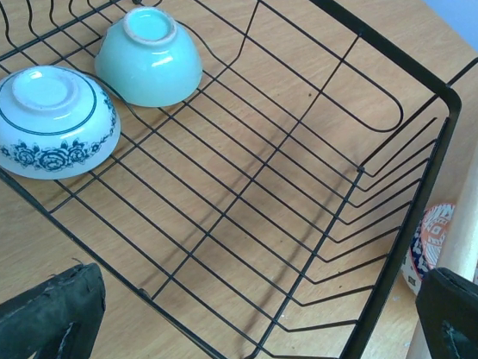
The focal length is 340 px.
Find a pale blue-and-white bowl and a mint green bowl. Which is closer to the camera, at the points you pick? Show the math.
Pale blue-and-white bowl: at (52, 125), depth ≈ 28.3 cm
Mint green bowl: at (149, 59), depth ≈ 34.4 cm
Compare the depths: 28.3 < 34.4
Closer: pale blue-and-white bowl
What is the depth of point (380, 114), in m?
0.51
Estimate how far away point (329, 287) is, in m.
0.36
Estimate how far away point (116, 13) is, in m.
0.44
